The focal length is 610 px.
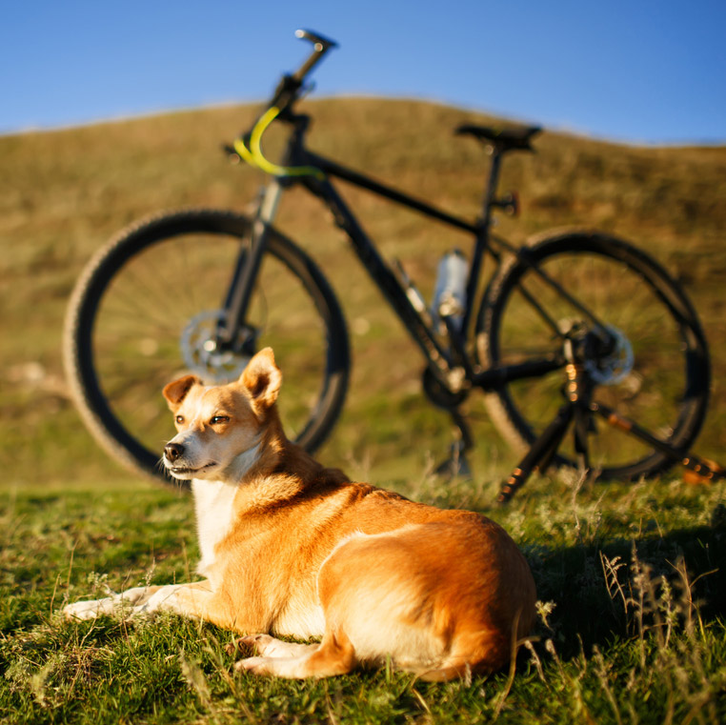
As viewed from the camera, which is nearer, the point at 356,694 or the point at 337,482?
the point at 356,694

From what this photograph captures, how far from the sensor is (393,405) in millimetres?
12383

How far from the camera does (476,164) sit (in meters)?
22.8

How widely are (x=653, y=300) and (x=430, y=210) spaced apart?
6.14 ft

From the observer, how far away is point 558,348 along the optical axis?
4098 mm

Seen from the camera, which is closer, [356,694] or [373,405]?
[356,694]

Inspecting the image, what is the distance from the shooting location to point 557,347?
4.23 m

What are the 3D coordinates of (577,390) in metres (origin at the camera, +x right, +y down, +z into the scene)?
(1.27, 0.16, 3.62)

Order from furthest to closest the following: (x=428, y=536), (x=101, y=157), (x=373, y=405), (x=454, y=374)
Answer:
(x=101, y=157)
(x=373, y=405)
(x=454, y=374)
(x=428, y=536)

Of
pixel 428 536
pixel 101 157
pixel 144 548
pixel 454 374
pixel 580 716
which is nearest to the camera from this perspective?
pixel 580 716

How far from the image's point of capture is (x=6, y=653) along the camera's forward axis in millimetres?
2303

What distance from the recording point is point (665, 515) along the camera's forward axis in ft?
10.8

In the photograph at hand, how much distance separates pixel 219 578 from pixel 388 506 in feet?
2.46

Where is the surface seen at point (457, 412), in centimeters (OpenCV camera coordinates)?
(70, 36, 448)

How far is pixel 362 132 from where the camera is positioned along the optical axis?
85.0 feet

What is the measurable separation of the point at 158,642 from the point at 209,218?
264 centimetres

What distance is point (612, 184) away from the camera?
63.4 ft

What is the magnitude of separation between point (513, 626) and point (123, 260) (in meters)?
3.11

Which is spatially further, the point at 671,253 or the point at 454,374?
the point at 671,253

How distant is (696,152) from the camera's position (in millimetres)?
22844

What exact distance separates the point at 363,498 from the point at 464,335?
195cm

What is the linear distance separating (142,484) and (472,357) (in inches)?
175

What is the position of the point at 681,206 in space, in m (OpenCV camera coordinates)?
(9.05, -4.44, 17.38)
